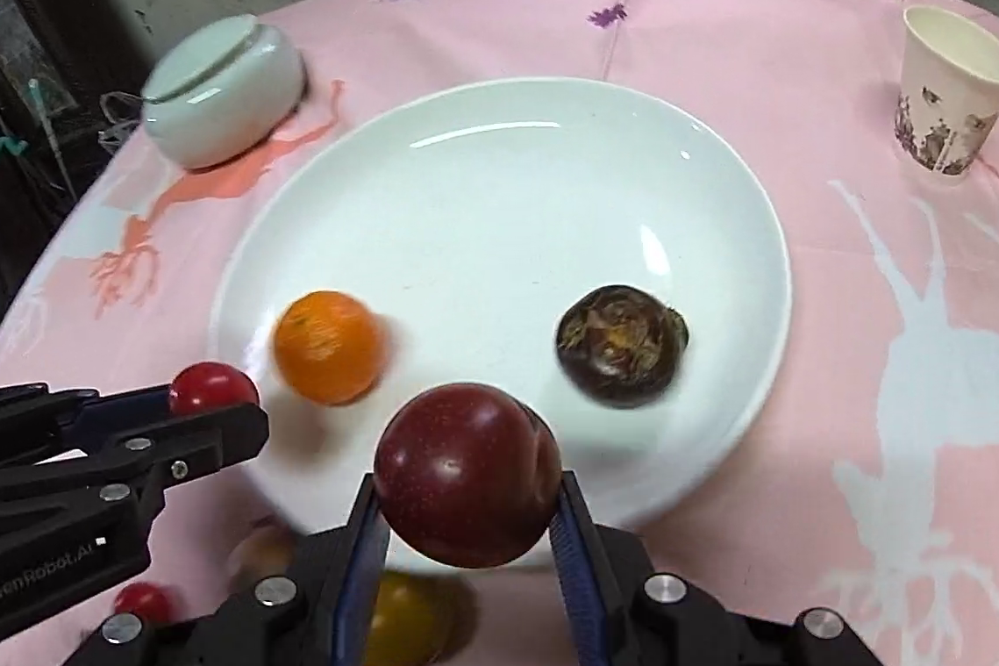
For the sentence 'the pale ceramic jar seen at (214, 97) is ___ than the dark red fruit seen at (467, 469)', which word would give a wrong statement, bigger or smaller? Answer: Smaller.
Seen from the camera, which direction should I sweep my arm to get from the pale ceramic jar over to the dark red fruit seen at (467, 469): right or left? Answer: Right.
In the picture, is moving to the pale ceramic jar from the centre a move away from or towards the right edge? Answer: Away from.
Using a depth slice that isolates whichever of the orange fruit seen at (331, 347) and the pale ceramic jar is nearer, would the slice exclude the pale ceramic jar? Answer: Yes.
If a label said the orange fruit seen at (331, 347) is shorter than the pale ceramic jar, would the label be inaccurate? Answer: No.
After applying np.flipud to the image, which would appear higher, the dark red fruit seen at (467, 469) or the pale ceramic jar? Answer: The dark red fruit.
